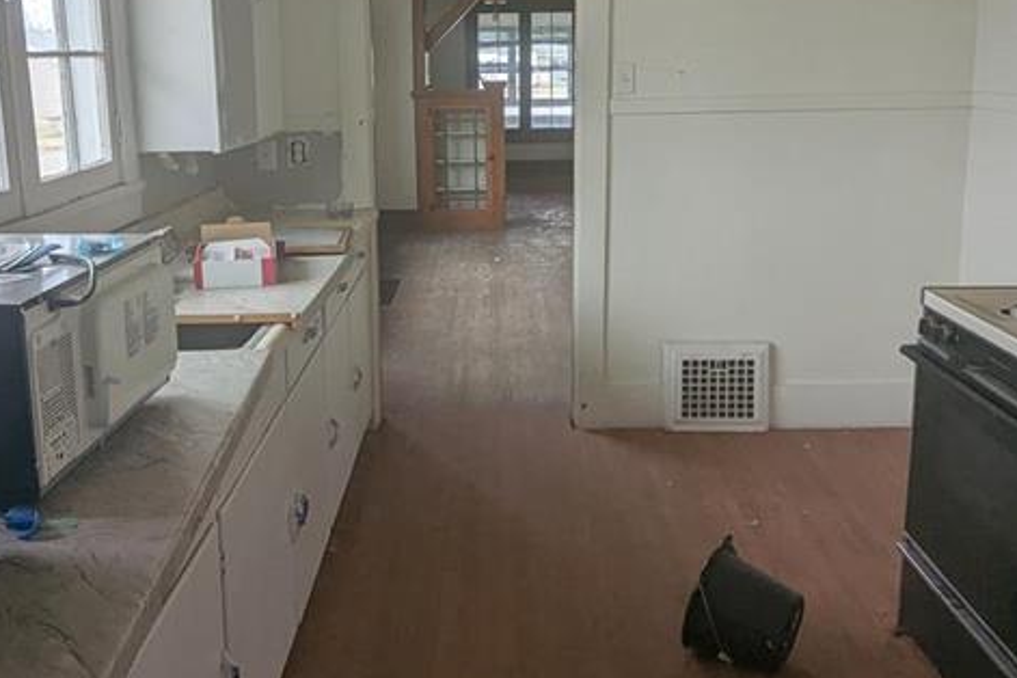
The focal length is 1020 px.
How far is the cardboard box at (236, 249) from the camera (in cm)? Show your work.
Opposite edges: (194, 257), (278, 257)
Actual size ≈ 24.2 cm
Size in pixels = 278 - 194 = 84 px
Depth = focal length · actual size / size in pixels = 1020 · 24.2 / 84 = 293.9 cm
